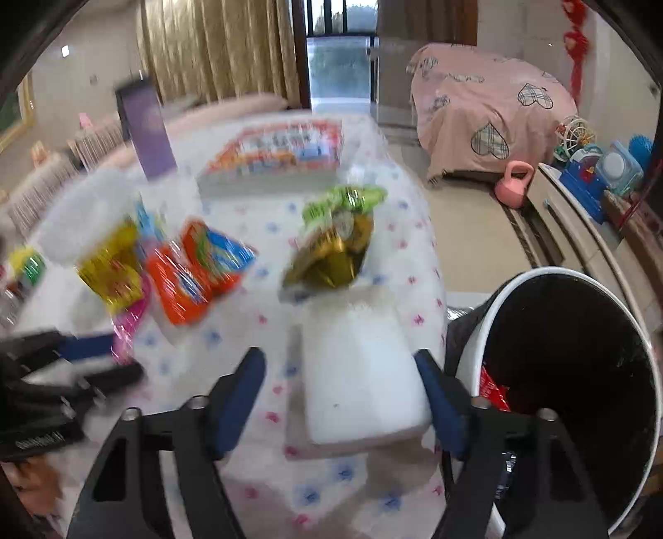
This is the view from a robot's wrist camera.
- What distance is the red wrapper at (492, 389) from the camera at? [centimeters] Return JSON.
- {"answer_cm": 18.7}
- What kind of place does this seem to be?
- A room in a home
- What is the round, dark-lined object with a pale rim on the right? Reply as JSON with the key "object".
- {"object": "trash bin"}
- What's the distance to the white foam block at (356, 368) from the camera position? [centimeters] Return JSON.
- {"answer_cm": 10.0}
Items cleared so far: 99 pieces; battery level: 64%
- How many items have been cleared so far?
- 99 pieces
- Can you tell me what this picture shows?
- A gripper is reaching around a white block on a patterned tablecloth scattered with colourful wrappers, with a bin beside the table and a pink-covered piece of furniture behind.
